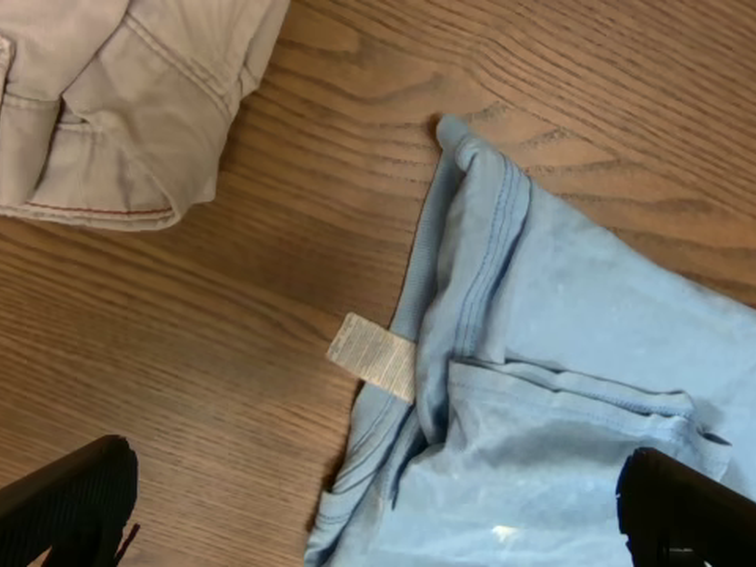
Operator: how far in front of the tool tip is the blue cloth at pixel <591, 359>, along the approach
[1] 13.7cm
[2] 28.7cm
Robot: [1]
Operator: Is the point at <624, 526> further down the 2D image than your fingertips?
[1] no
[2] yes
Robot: [2]
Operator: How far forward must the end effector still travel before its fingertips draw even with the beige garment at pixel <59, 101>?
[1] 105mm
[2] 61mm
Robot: [1]
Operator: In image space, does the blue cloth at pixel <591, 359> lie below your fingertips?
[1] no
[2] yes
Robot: [1]
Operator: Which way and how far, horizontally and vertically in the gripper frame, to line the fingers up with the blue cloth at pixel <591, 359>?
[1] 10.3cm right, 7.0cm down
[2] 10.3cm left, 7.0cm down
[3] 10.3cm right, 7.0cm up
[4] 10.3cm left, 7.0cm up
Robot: [1]
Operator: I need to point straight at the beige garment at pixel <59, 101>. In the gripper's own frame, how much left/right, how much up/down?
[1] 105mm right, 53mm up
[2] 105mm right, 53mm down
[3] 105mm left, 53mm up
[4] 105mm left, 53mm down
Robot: [3]
